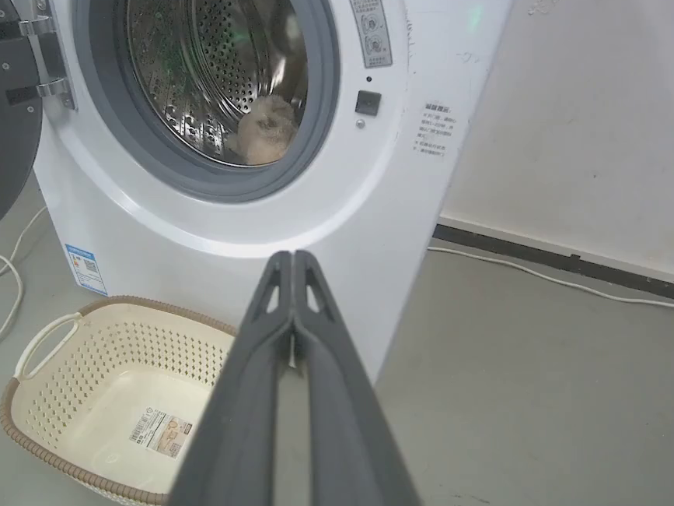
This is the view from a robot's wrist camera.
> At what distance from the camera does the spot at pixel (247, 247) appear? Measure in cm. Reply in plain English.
In this image, the depth of the spot at pixel (247, 247) is roughly 52.7 centimetres.
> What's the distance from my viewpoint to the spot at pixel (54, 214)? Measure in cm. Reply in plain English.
Along the camera's viewing axis, the spot at pixel (54, 214) is 59.3 centimetres out.
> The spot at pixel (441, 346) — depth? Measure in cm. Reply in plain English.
The image puts the spot at pixel (441, 346) at a depth of 78.0 centimetres.
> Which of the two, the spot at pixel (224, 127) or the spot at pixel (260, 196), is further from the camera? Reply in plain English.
Of the spot at pixel (224, 127) and the spot at pixel (260, 196), the more remote from the camera is the spot at pixel (224, 127).
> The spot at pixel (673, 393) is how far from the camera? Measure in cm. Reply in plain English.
The spot at pixel (673, 393) has a depth from the camera of 76.7 centimetres.
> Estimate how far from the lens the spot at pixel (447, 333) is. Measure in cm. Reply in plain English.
The camera is separated from the spot at pixel (447, 333) by 80.8 centimetres.
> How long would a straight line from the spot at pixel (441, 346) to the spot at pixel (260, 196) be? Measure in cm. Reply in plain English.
From the spot at pixel (441, 346) to the spot at pixel (260, 196) it is 49.2 centimetres.
